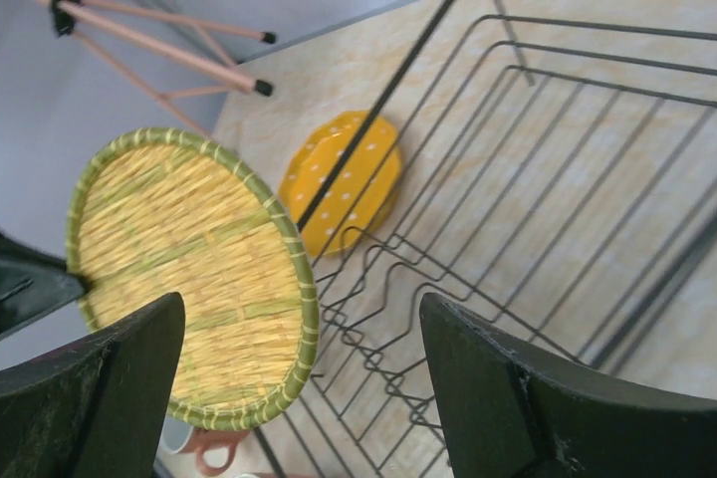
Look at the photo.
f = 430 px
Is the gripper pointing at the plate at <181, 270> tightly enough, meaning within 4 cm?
no
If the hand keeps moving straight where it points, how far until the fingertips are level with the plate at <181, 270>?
~6.6 cm
